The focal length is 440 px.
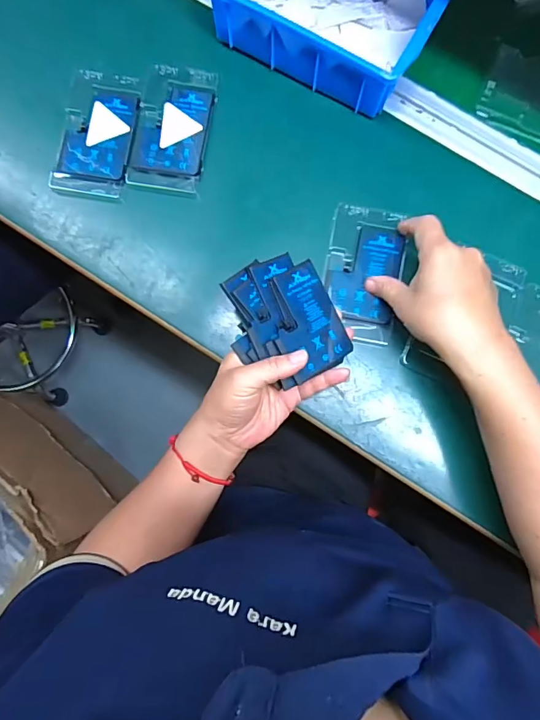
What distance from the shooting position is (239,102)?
0.45 metres

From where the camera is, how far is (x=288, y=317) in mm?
374

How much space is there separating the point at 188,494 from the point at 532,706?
0.859 feet

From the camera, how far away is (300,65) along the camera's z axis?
42.2 centimetres

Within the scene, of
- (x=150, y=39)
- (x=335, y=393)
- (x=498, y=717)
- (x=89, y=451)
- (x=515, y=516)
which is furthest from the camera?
(x=89, y=451)

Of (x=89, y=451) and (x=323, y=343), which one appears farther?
(x=89, y=451)

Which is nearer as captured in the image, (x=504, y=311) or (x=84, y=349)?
(x=504, y=311)

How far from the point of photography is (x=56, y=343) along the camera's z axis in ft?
3.53

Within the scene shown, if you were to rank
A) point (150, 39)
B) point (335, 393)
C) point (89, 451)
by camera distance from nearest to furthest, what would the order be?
point (335, 393) → point (150, 39) → point (89, 451)

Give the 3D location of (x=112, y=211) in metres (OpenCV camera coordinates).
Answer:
(-0.155, -0.146, 0.437)

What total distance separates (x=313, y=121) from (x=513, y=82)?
20.2 cm

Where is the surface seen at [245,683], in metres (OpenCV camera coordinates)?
(-0.010, 0.129, 0.177)

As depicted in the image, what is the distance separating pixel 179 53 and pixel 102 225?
22.9cm

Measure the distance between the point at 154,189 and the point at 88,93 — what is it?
0.389 feet

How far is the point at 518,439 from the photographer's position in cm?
32.4

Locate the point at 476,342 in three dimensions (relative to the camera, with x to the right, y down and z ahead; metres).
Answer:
(0.153, -0.013, 0.329)

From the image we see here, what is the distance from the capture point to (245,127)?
44.4 centimetres

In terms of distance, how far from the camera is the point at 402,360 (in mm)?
416

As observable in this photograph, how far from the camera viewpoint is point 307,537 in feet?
1.05

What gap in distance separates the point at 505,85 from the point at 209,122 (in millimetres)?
296

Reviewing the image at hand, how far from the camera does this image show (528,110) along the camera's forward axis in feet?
1.44

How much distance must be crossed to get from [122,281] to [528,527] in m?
0.41

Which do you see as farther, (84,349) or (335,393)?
(84,349)
